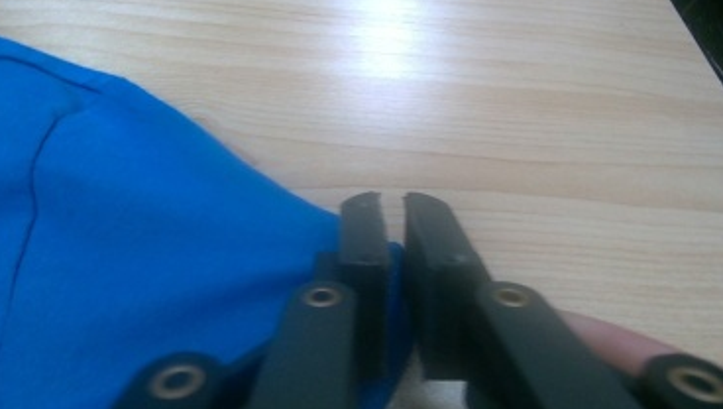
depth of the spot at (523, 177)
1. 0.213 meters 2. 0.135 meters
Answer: 2
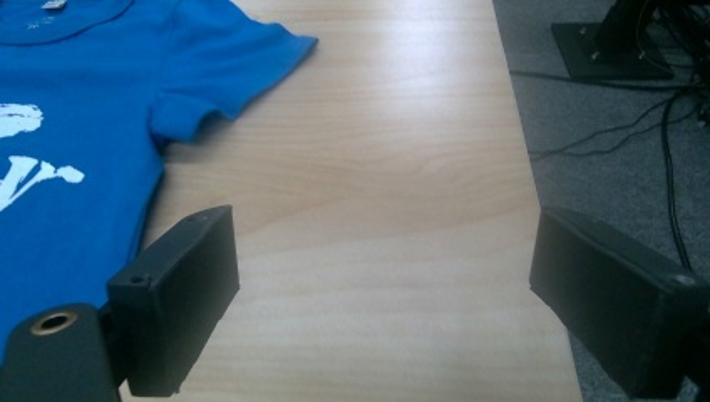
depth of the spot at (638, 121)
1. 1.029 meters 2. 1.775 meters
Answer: 1
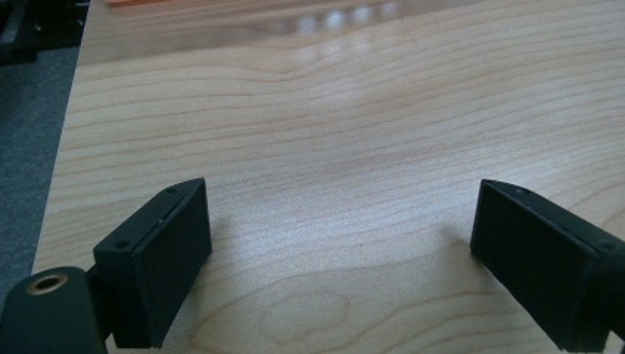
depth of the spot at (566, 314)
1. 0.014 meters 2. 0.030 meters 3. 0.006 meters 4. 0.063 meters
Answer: 4
